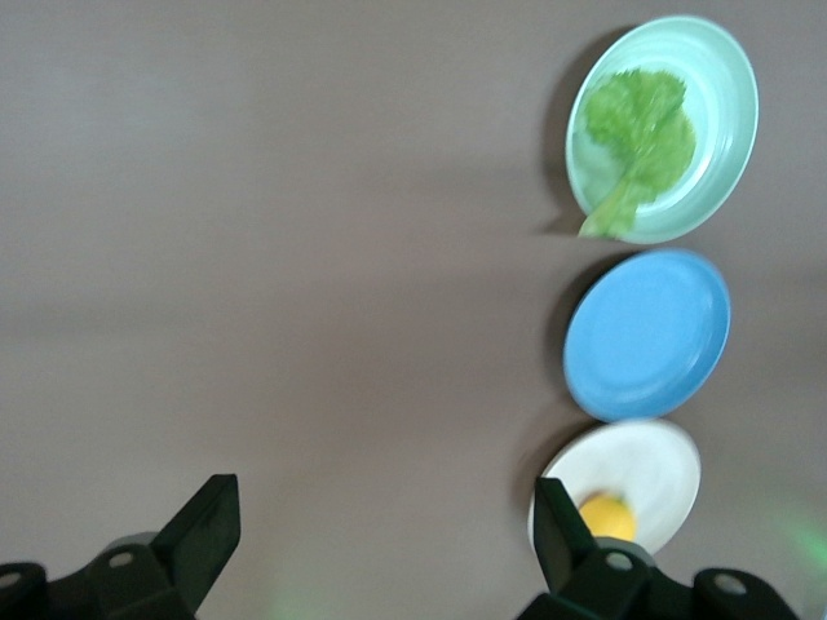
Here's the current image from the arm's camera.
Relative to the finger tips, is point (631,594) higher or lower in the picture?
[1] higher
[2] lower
2
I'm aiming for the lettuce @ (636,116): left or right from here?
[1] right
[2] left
1
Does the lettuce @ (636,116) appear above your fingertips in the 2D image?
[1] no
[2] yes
2
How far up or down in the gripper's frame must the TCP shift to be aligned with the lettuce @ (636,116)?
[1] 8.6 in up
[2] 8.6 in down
1
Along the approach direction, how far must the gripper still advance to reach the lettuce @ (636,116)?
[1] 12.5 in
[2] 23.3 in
1
